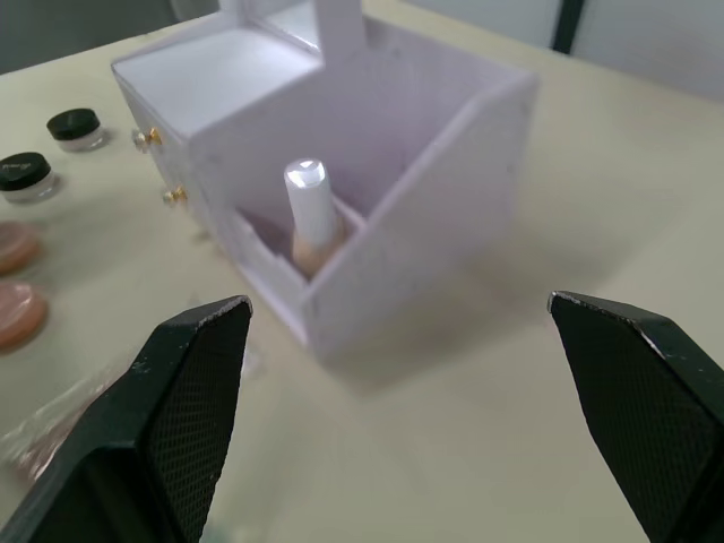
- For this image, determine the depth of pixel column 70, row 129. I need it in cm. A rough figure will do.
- 49 cm
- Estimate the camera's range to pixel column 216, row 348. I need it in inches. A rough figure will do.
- 3 in
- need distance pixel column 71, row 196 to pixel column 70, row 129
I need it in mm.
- 94 mm
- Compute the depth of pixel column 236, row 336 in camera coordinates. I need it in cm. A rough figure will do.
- 9 cm
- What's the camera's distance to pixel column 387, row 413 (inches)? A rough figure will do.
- 10 in
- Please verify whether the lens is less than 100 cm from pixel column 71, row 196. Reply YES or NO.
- YES
